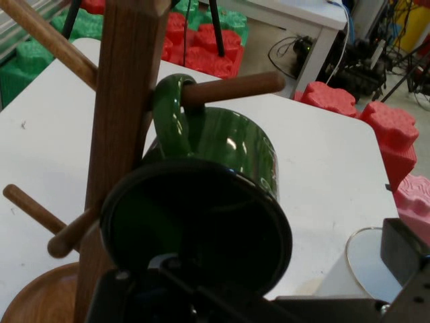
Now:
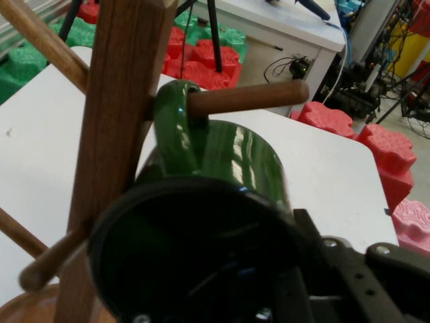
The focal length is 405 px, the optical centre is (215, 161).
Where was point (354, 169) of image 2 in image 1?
[355, 146]
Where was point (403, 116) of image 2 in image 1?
[410, 91]
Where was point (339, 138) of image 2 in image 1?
[341, 118]
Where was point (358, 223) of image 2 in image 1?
[358, 198]
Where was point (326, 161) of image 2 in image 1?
[327, 140]
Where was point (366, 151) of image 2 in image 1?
[367, 129]
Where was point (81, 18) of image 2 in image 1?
[84, 9]
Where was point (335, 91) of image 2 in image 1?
[340, 69]
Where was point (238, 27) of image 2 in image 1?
[238, 10]
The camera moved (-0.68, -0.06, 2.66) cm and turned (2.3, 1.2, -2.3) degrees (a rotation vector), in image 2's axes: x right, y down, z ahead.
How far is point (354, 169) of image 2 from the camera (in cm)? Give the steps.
Match in image 1: (355, 146)
Lens distortion: small
Without the rotation = (355, 146) rotated by (-2.3, -1.2, 2.3) degrees = (346, 168)
Disparity in x = 346 - 354 = -8 px, too small to triangulate
Estimated depth ~ 71.9 cm
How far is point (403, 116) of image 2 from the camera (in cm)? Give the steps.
Match in image 1: (410, 91)
Lens distortion: small
Without the rotation = (410, 91) rotated by (-2.3, -1.2, 2.3) degrees = (401, 116)
Disparity in x = 401 - 403 = -2 px, too small to triangulate
Estimated depth ~ 252.5 cm
